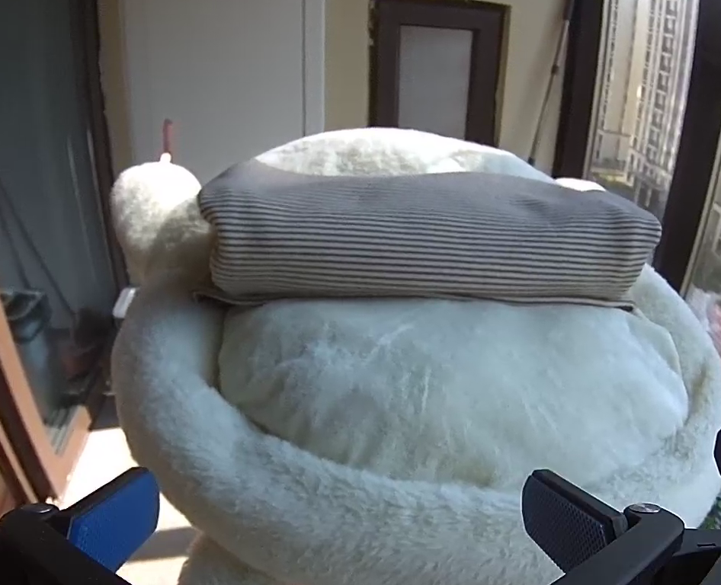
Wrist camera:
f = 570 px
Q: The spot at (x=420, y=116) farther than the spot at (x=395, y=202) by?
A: approximately 143.2 centimetres
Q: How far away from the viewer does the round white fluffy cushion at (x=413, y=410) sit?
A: approximately 26.5 centimetres
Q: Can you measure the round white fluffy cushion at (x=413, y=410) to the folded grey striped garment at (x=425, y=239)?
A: approximately 11.2 centimetres
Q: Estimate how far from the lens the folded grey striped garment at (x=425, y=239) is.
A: approximately 33.5 centimetres
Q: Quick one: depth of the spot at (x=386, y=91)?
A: approximately 172.8 centimetres
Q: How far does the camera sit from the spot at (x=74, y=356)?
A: approximately 172.6 centimetres
